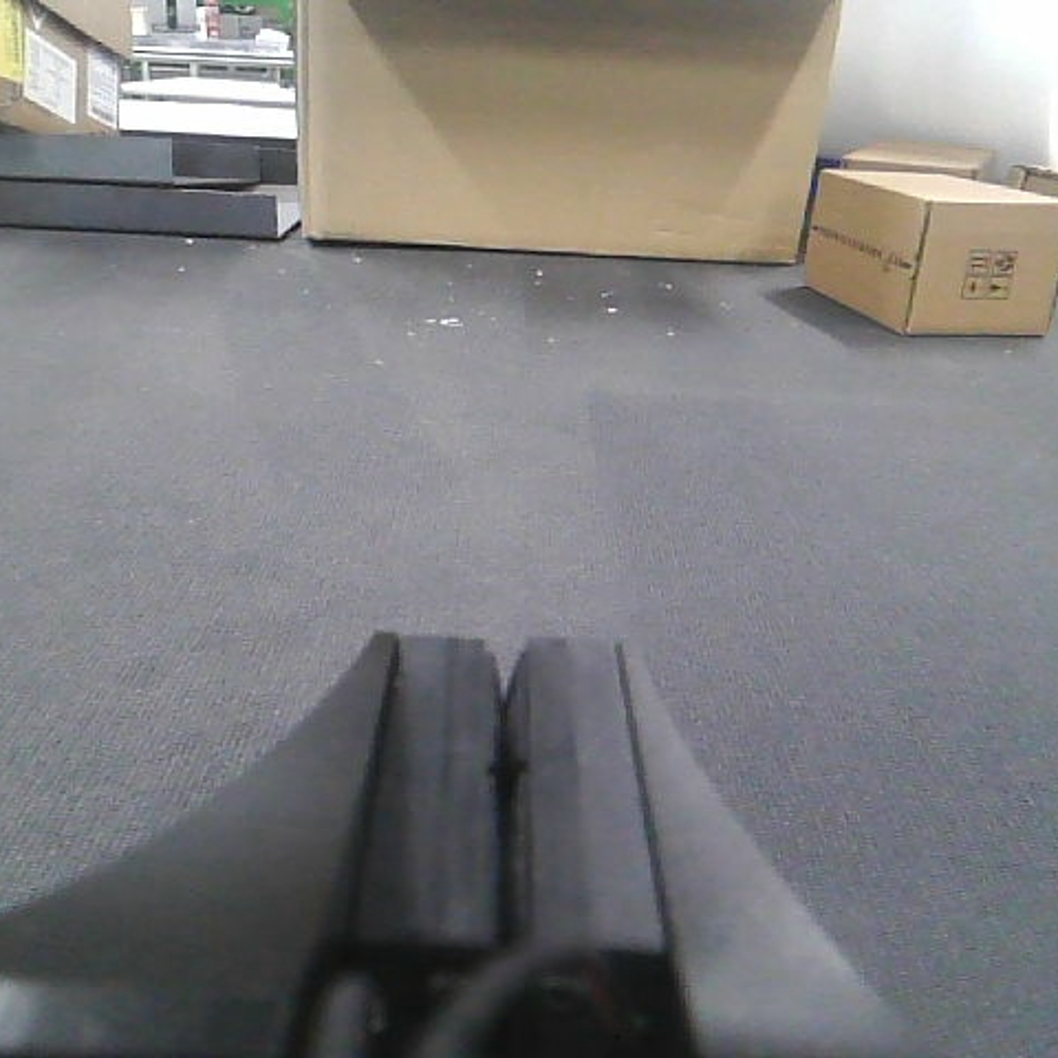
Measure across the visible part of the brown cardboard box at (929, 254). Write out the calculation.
Real span ~ 18.9 cm
Edges: (809, 230), (1056, 280)
Span in the image = sqrt((1056 - 809)**2 + (280 - 230)**2) = 252 px
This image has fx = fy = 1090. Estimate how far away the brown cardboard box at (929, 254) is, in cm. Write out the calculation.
Depth = focal length * real span / span in the image = 1090 * 18.9 / 252 = 81.8 cm
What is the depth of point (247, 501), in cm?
46.6
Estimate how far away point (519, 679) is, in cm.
11.0
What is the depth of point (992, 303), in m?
0.769
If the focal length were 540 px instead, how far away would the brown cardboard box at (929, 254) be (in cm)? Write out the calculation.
Depth = focal length * real span / span in the image = 540 * 18.9 / 252 = 40.5 cm
